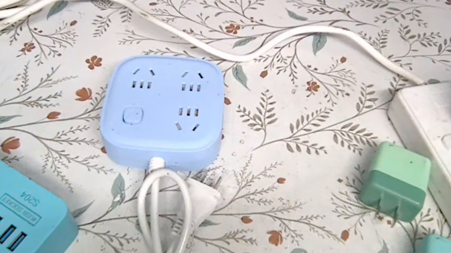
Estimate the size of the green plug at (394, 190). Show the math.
Actual size ~ 5.0 cm
Endpoints: (384, 213), (411, 152)
Size in the image = sqrt((411 - 384)**2 + (213 - 152)**2) = 67 px
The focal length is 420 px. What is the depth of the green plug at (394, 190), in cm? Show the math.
Distance = focal length * actual size / size in the image = 420 * 5.0 / 67 = 31.3 cm
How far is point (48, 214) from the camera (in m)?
0.278
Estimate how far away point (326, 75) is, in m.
0.406
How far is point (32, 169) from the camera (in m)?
0.335
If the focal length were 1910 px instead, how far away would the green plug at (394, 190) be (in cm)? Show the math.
Distance = focal length * actual size / size in the image = 1910 * 5.0 / 67 = 142.5 cm
